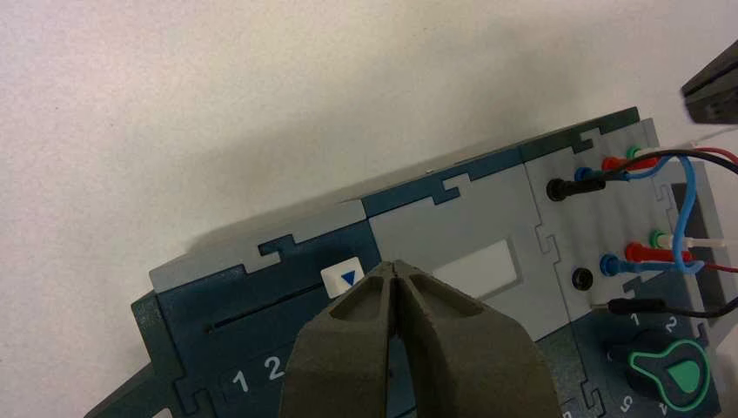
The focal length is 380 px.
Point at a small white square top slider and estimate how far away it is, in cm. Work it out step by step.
Location: (342, 274)
Edge pixels: (325, 285), (362, 270)
Size in pixels = √((362 - 325)² + (285 - 270)²) = 40 px
Physical size ≈ 1.8 cm
Distance = focal length · physical size / size in pixels = 380 · 1.8 / 40 = 17.1 cm
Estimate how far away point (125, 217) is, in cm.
23.0
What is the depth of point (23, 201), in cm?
21.6
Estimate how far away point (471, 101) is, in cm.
30.4
